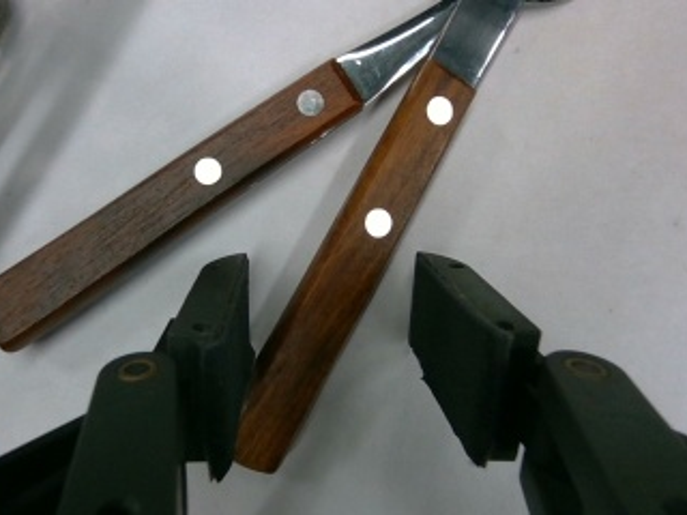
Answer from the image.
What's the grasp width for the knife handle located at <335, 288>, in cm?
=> About 1.4 centimetres across.
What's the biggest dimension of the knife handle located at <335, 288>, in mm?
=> My estimate is 97 millimetres.
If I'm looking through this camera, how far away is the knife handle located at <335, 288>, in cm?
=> 10.1 centimetres.
